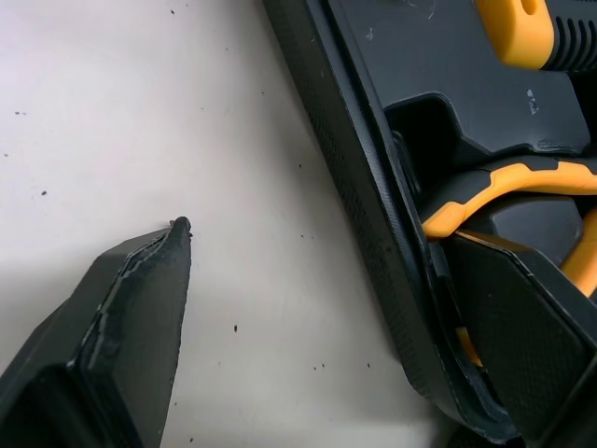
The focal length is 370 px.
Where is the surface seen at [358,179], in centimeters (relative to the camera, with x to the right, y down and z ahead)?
(1.6, -1.1, 9.6)

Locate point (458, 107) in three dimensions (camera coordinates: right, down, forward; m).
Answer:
(0.043, -0.031, 0.099)

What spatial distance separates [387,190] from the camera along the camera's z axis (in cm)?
8.9

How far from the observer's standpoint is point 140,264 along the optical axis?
0.069 meters

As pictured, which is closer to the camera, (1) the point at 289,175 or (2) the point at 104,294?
(2) the point at 104,294

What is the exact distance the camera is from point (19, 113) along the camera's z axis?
0.294 feet

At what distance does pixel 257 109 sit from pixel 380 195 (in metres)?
0.046

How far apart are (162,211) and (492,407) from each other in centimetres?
9.7

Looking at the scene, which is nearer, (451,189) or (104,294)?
(104,294)

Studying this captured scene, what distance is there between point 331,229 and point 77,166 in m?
0.070

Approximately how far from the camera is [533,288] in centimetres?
6.6

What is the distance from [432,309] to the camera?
0.090m

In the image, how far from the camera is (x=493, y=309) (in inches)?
3.03

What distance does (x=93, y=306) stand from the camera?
2.32 inches

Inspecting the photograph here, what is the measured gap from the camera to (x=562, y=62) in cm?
11.7

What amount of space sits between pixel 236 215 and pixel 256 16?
0.202 ft

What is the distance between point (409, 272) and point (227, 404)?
2.34 inches

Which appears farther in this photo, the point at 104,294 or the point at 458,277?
the point at 458,277

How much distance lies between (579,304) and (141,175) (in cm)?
9.9

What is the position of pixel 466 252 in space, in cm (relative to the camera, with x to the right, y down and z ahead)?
(3.9, 0.7, 8.5)

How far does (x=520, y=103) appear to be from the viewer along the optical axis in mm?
108
